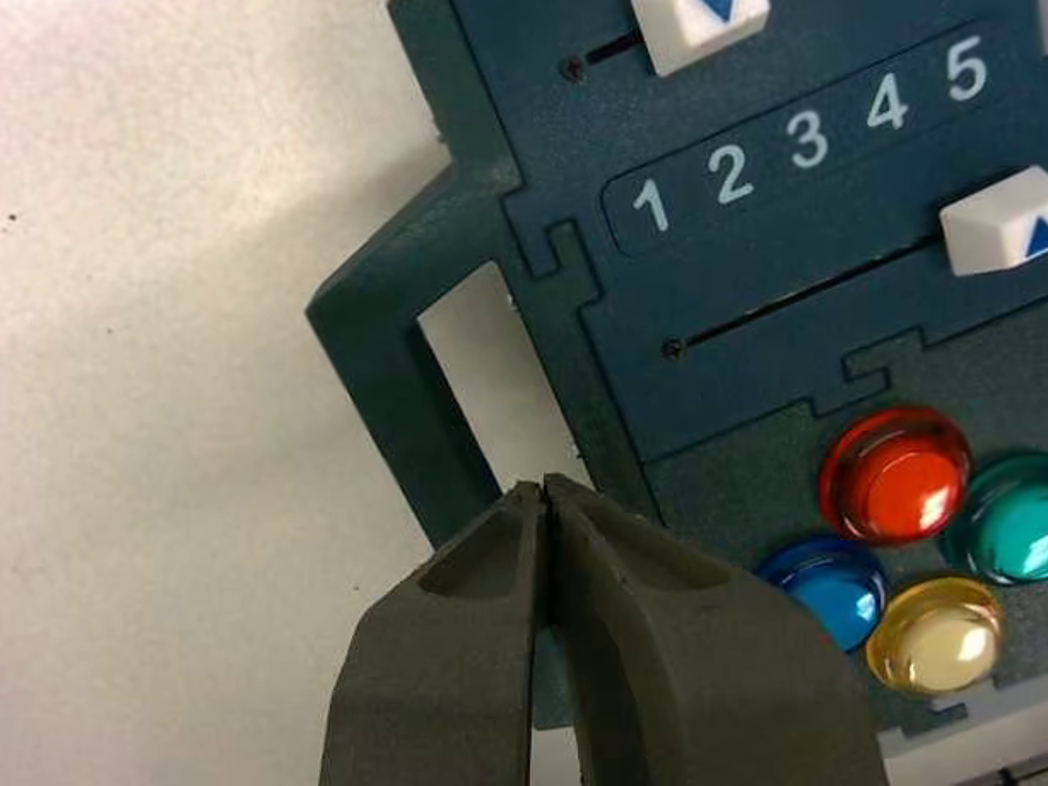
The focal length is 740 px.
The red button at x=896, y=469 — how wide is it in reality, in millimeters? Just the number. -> 29
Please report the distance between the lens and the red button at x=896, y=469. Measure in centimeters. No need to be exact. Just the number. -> 15
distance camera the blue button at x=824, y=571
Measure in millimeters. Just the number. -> 161
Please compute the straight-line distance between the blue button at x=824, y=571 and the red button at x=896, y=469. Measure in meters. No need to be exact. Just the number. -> 0.03
